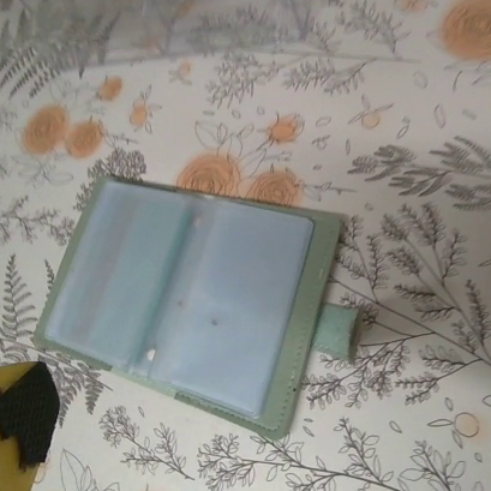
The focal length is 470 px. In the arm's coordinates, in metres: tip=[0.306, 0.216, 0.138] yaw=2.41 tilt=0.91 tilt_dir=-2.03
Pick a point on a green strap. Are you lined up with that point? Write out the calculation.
Green strap: at (337, 331)
Going straight down, the gripper lands at: (381, 398)
Error right in the image: about -0.016 m
Error up in the image: about 0.028 m
Image right, in the arm's axes = (cos(yaw), sin(yaw)) = (cos(2.41), sin(2.41)) = (-0.744, 0.668)
Image up, in the arm's axes = (-sin(yaw), cos(yaw)) = (-0.668, -0.744)
Move = error right * image right + error up * image up = -0.016 * (-0.744, 0.668) + 0.028 * (-0.668, -0.744) = (-0.007, -0.032) m
New position = tip + move = (0.306, 0.216) + (-0.007, -0.032) = (0.299, 0.184) m
Distance to move = sqrt((-0.007)^2 + (-0.032)^2) = 0.033 m
Lined up (within 0.02 m)? 0.033 >= 0.02, so no
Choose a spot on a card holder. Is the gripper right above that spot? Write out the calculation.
Card holder: at (187, 293)
Going straight down, the gripper lands at: (381, 398)
Error right in the image: about -0.091 m
Error up in the image: about 0.052 m
Image right, in the arm's axes = (cos(yaw), sin(yaw)) = (cos(2.41), sin(2.41)) = (-0.744, 0.668)
Image up, in the arm's axes = (-sin(yaw), cos(yaw)) = (-0.668, -0.744)
Move = error right * image right + error up * image up = -0.091 * (-0.744, 0.668) + 0.052 * (-0.668, -0.744) = (0.033, -0.099) m
New position = tip + move = (0.306, 0.216) + (0.033, -0.099) = (0.339, 0.117) m
Distance to move = sqrt(0.033^2 + (-0.099)^2) = 0.104 m
Lined up (within 0.02 m)? 0.104 >= 0.02, so no
